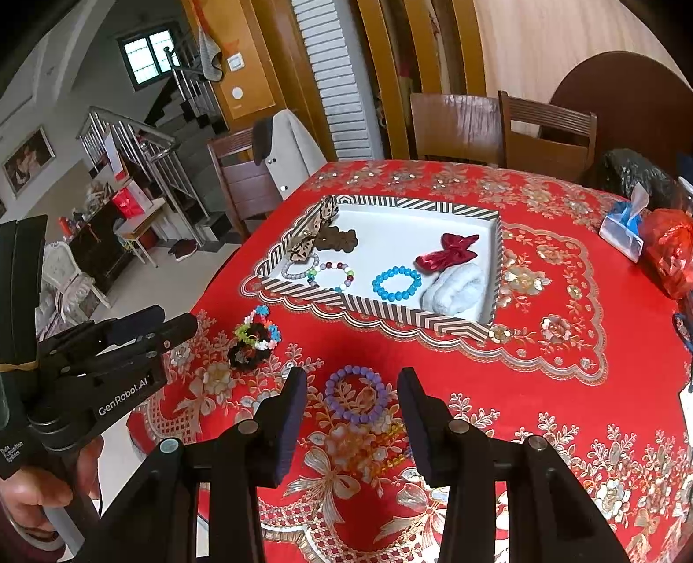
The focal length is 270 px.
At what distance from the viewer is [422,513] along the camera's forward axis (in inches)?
6.77

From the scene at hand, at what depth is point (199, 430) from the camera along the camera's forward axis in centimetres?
27.2

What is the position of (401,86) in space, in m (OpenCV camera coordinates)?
(0.223, -0.818, 0.897)

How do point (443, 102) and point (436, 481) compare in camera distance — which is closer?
point (436, 481)

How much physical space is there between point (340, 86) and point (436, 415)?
1.24 metres

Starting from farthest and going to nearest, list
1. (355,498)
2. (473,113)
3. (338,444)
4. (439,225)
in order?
(473,113), (439,225), (338,444), (355,498)

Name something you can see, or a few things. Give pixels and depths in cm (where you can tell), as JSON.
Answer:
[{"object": "striped-rim white tray", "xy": [375, 309], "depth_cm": 32.2}, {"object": "black scrunchie", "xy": [255, 340], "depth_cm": 34.6}, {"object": "purple bead bracelet", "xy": [355, 395]}, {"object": "blue bead bracelet", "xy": [396, 282]}]

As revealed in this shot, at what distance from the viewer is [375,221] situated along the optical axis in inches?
18.89

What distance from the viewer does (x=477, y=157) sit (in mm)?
896

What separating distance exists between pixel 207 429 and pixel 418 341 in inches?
11.25

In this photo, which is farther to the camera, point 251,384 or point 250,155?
point 250,155

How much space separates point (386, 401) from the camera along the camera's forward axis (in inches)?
10.10

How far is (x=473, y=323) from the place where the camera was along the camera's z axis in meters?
0.26

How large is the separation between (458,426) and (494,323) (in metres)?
0.27

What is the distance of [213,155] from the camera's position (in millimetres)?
992

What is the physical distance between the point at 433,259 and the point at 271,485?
330mm

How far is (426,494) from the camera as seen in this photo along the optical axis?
0.18 m

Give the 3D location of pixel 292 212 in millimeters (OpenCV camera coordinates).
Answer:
(-119, -155, 584)
